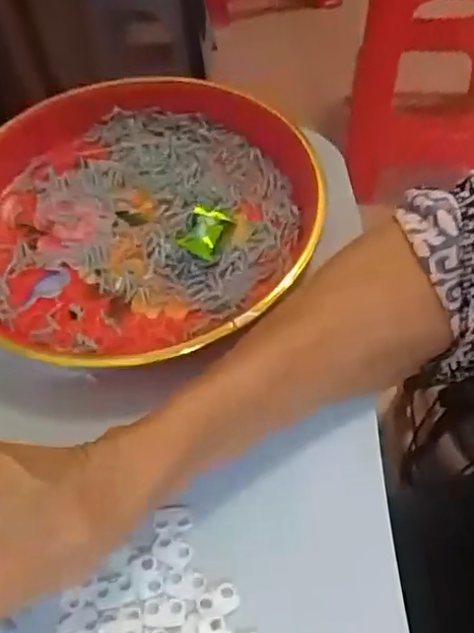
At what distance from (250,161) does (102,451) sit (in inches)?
9.60

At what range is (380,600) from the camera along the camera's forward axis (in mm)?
260

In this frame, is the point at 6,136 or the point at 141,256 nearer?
the point at 141,256

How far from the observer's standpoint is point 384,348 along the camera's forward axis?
0.960 ft

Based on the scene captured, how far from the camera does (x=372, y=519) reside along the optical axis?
284 mm

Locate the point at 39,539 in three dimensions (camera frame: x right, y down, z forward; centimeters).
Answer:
(-6.9, 7.8, 21.7)

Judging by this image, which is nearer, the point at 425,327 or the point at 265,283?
the point at 425,327

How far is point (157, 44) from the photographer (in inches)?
92.84

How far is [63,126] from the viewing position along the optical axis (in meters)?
0.452

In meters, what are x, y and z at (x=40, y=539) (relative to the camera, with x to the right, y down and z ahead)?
(-0.068, 0.078, 0.217)

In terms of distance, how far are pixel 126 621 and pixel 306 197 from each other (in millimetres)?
259

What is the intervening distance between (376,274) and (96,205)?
201 millimetres

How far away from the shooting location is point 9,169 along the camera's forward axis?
1.438 ft

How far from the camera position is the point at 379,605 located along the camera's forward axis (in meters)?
0.258

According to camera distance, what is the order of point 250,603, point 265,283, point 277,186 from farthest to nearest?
point 277,186 → point 265,283 → point 250,603

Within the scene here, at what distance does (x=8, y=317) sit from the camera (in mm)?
368

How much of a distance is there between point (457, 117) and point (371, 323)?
53.23 inches

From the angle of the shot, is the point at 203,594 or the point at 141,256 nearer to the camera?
the point at 203,594

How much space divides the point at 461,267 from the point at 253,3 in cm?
236.9

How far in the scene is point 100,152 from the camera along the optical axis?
445 millimetres

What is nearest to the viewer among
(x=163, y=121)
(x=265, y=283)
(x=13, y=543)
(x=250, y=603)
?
(x=13, y=543)

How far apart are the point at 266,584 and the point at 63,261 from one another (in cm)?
22.4

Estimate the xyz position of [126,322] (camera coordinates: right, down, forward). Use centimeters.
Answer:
(-6.0, 0.5, 35.7)
